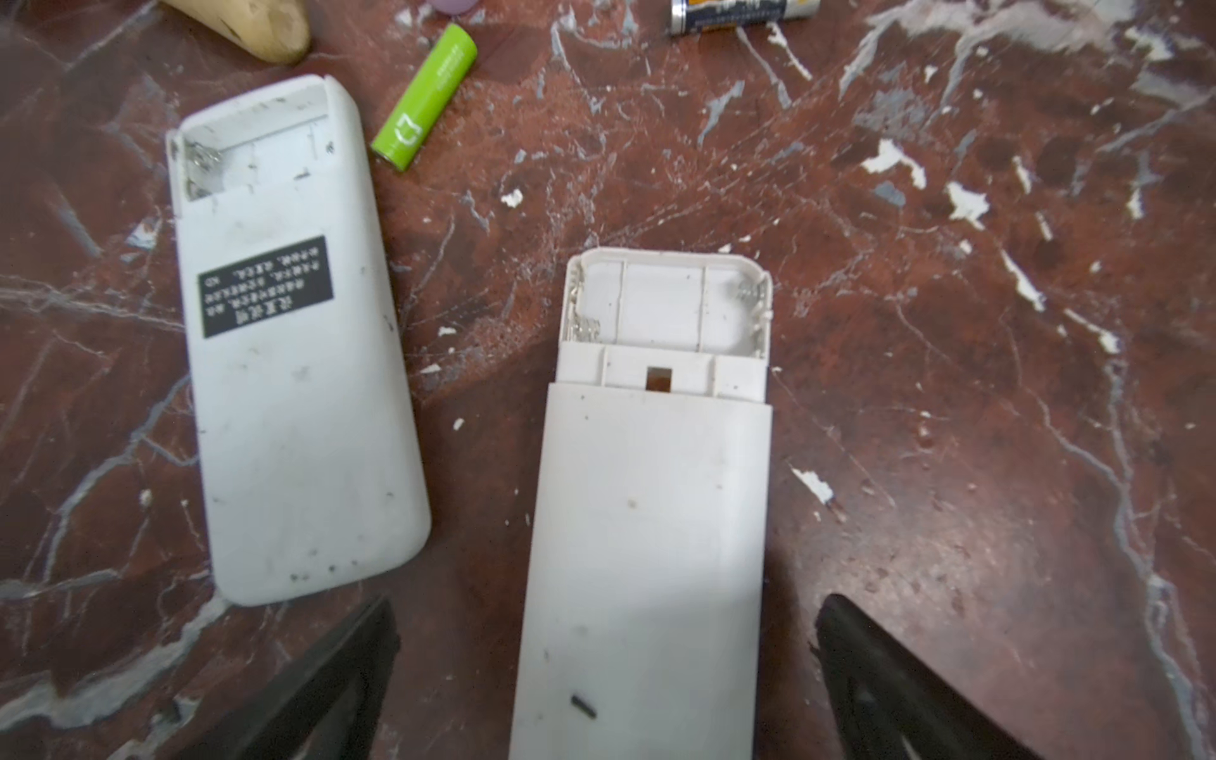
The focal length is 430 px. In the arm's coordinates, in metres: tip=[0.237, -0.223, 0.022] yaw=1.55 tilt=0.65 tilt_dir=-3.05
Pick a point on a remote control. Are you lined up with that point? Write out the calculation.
Remote control: at (644, 514)
Spot straight below the gripper: (602, 625)
Error right in the image ~ 0.010 m
Error up in the image ~ 0.022 m
Image right, in the arm's axes = (cos(yaw), sin(yaw)) = (cos(1.55), sin(1.55)) = (0.021, 1.000)
Image up, in the arm's axes = (-sin(yaw), cos(yaw)) = (-1.000, 0.021)
Move = error right * image right + error up * image up = 0.010 * (0.021, 1.000) + 0.022 * (-1.000, 0.021) = (-0.022, 0.010) m
Target = tip + move = (0.237, -0.223) + (-0.022, 0.010) = (0.215, -0.213) m
Length of the move = sqrt((-0.022)**2 + 0.010**2) = 0.024 m
Lined up (within 0.02 m)? 0.024 >= 0.02, so no
